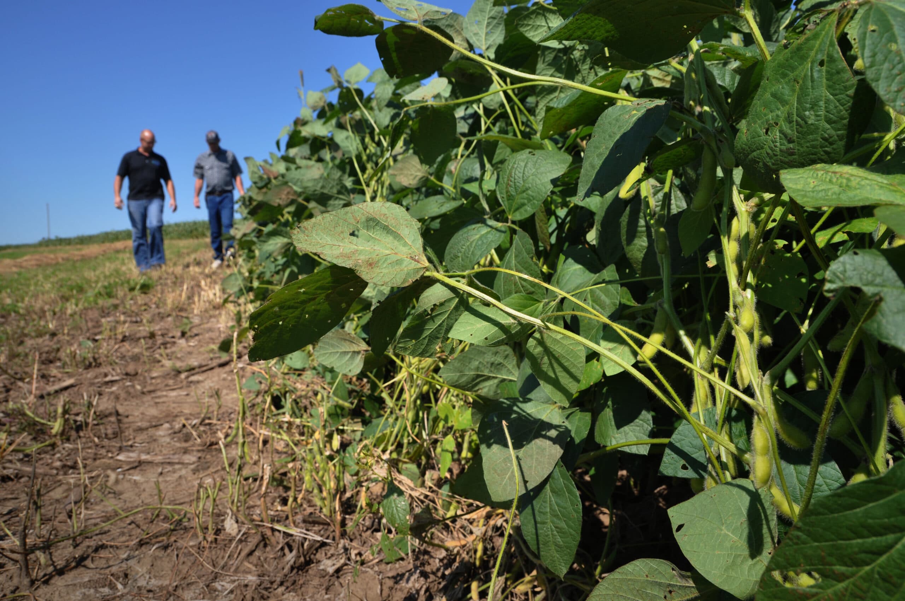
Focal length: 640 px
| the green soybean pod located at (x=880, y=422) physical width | 1 cm. |
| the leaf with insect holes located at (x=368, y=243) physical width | 5 cm. |
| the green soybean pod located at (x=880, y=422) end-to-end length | 6 cm. |
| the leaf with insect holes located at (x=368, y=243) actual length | 9 cm. |
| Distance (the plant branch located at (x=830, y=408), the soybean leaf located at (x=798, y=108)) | 15 cm. |
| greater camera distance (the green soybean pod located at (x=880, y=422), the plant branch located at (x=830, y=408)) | The green soybean pod. |
